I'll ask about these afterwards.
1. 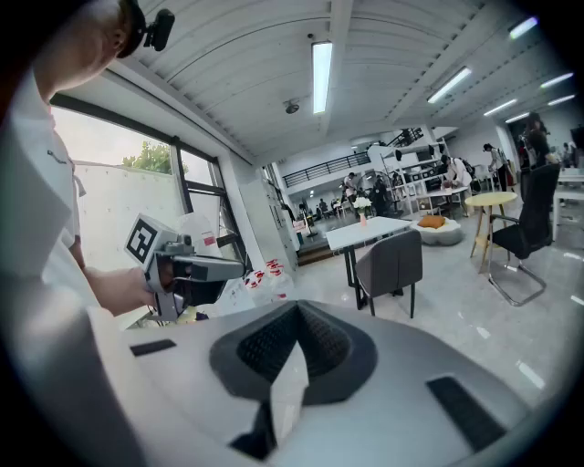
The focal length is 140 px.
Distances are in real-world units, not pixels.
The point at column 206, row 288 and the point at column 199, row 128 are 2.2 metres apart.
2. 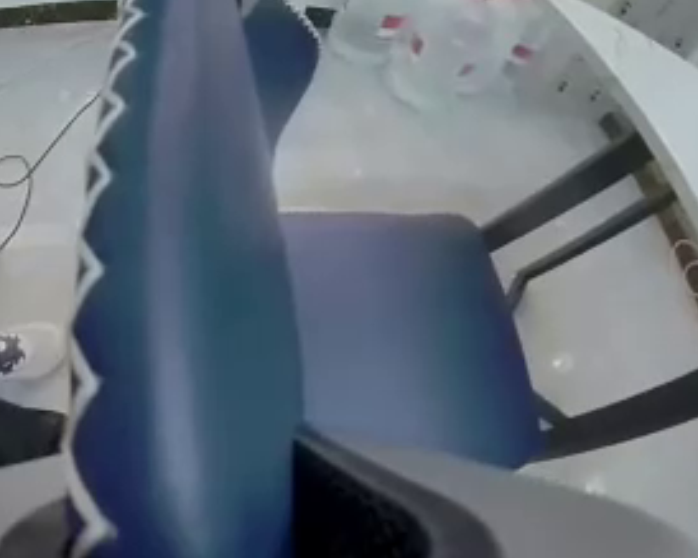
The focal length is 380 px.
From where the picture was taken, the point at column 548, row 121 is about 1.7 metres away.
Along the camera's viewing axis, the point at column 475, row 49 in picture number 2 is 1.2 metres out.
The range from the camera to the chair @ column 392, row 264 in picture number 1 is 0.7 metres.
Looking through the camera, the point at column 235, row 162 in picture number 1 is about 2.3 metres away.
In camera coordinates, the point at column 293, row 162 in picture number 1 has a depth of 4.2 metres.
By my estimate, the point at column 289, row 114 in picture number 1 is 2.1 metres from the camera.
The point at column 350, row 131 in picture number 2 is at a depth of 1.2 metres.
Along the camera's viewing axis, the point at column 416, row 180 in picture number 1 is 2.7 metres out.
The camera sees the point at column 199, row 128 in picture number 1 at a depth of 1.4 metres.
